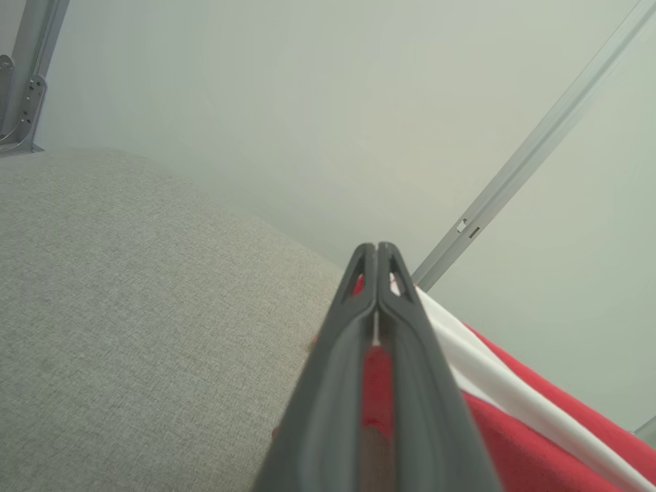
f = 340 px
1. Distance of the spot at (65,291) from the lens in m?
0.255 m.
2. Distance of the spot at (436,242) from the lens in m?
0.783 m.
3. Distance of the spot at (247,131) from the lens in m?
0.719 m.
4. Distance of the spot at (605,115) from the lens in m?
0.608 m.
